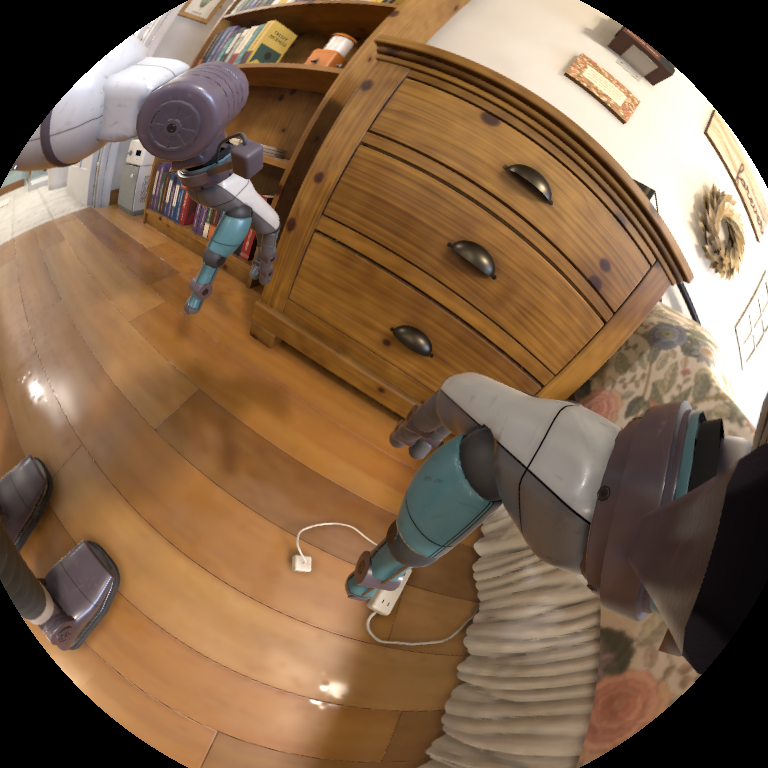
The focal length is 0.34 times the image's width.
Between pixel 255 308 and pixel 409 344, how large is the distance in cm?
39.4

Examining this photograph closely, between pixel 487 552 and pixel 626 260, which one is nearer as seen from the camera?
pixel 626 260

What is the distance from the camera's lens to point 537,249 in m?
0.371

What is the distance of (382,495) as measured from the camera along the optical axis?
531 mm

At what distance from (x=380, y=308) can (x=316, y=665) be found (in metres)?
0.674

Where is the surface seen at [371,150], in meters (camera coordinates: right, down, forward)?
(-0.022, -0.420, 0.334)

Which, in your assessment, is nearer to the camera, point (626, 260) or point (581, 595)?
point (581, 595)

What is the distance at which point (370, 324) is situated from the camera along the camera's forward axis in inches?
21.18

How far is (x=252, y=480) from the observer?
412 mm

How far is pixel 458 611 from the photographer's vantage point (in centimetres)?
39.4

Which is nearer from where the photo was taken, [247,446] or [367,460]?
[247,446]

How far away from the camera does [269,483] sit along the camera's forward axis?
16.79 inches

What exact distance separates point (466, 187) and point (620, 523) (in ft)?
1.601

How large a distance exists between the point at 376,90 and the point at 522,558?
962 millimetres

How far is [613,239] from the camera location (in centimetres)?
29.1

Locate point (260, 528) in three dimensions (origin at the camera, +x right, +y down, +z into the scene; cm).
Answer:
(-21.1, 24.7, 36.1)

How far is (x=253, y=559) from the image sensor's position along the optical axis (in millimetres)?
318

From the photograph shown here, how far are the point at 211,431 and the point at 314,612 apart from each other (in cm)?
38.2

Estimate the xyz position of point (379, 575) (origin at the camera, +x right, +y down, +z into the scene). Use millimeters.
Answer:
(-2, 106, 117)

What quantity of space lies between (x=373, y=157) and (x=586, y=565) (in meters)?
0.549

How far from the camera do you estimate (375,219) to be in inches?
16.23

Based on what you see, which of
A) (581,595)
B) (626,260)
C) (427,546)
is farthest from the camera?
(626,260)

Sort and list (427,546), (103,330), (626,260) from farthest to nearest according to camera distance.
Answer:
(103,330)
(626,260)
(427,546)
